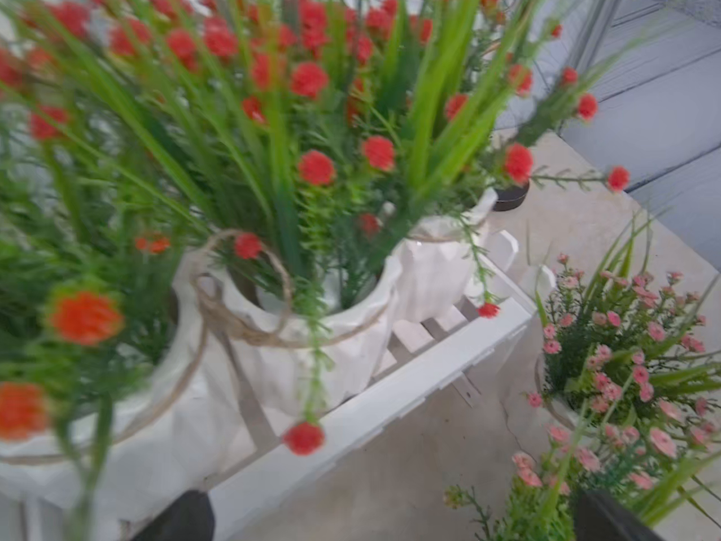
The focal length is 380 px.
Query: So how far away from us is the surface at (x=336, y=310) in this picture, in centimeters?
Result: around 16.0 centimeters
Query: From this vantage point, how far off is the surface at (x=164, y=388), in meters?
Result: around 0.135 meters
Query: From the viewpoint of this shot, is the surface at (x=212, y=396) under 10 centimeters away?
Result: no
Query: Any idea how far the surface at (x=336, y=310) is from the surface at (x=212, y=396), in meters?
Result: around 0.062 meters
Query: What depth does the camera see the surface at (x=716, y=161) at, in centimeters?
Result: around 54.4 centimeters
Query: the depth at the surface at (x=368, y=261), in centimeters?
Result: around 14.7 centimeters
